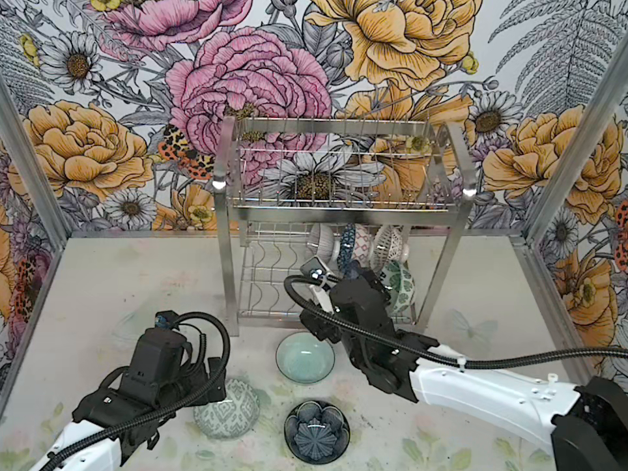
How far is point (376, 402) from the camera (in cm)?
95.5
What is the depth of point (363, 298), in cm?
64.5
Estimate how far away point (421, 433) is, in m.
0.911
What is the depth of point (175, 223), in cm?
124.3
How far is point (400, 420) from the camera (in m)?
0.922
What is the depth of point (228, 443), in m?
0.896
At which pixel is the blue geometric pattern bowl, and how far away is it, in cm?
(348, 236), 114.4 cm
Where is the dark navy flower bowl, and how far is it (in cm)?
(316, 431), 89.8 cm
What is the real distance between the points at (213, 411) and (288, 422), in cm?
14.9
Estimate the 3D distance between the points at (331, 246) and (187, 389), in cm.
48.9
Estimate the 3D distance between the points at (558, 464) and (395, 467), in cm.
43.5
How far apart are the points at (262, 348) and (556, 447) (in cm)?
63.5
